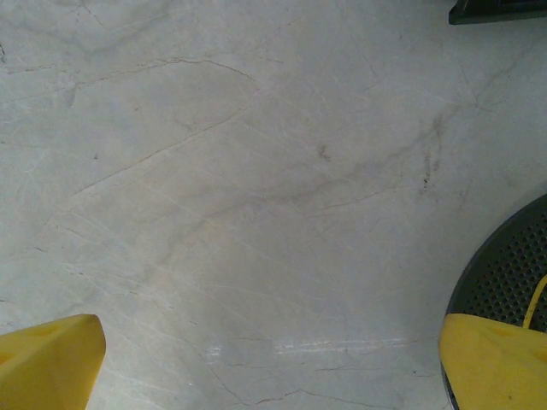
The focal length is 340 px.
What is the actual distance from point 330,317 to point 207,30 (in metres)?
0.172

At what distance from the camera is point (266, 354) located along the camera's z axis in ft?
0.651

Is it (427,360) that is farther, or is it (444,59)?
(427,360)

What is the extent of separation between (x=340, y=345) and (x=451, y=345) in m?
0.118

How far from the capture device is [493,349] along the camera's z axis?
7.2 cm

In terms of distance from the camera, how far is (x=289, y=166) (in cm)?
18.3

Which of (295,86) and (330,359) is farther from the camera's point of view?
(330,359)

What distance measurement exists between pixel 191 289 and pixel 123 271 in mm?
41

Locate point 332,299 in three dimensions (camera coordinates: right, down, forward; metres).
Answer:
(0.036, 0.054, 0.193)

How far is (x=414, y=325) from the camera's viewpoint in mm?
194

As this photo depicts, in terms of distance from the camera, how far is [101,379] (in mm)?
204

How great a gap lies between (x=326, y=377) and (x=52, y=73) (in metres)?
0.231

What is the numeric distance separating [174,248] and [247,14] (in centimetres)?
13.2

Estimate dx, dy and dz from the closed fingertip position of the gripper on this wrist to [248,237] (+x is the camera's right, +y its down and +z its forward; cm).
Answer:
(-1.2, -1.8, 9.6)

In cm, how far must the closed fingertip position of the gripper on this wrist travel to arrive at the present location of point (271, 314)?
10.6

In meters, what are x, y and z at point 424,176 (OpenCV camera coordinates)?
(0.085, -0.016, 0.182)

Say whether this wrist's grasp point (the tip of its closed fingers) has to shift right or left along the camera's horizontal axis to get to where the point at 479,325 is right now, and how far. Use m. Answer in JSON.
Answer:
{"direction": "right", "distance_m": 0.050}

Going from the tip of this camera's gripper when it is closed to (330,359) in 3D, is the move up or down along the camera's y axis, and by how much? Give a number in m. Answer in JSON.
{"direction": "down", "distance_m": 0.056}

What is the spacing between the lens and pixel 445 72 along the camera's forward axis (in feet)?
0.570

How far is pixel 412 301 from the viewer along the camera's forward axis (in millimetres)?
192

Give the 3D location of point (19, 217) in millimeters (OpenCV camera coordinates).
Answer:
(-143, 6, 191)

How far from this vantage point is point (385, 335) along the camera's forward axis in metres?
0.195

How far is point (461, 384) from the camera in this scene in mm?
84
